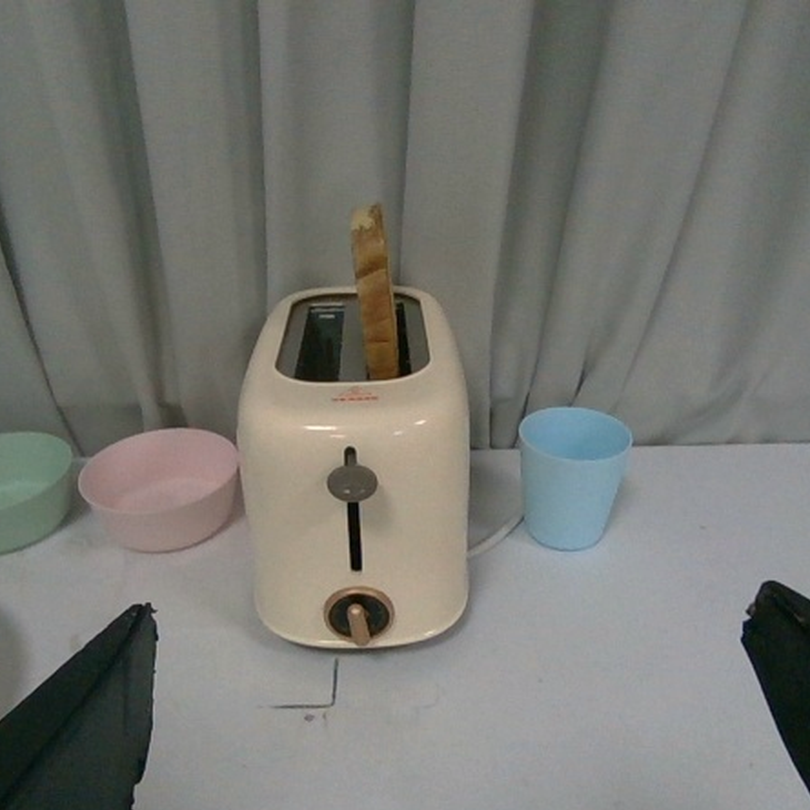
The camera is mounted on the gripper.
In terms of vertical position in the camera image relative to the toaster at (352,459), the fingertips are further down.
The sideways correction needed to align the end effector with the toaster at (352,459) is 1.4 centimeters left.
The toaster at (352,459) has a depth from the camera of 36.1 centimeters.
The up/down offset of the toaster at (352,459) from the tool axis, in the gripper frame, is 11.7 centimeters down.
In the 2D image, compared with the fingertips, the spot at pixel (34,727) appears lower.
